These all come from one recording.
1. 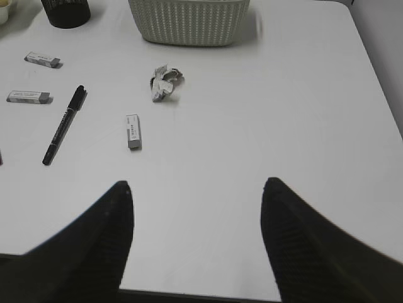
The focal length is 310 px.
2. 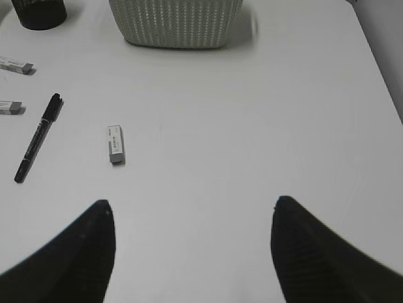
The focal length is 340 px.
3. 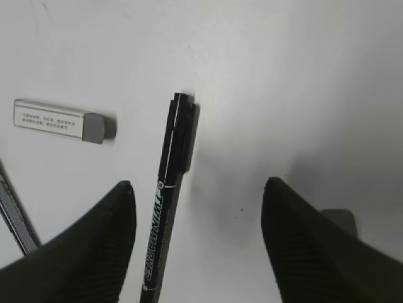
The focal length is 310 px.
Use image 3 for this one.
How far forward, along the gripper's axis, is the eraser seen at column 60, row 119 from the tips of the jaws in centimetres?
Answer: It's 6 cm.
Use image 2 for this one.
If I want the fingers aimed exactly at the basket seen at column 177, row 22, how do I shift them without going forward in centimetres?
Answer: Jog 2 cm to the left and 4 cm up.
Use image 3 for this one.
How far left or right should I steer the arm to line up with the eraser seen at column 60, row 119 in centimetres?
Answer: Should be 7 cm to the left.
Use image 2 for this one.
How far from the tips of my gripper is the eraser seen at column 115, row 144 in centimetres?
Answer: roughly 31 cm
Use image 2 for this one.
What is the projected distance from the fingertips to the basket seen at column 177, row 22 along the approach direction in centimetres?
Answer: 43 cm forward.
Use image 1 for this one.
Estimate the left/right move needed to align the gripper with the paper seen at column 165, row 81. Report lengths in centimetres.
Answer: Around 4 cm to the left.
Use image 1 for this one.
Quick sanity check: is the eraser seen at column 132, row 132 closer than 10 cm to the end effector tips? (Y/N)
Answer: N
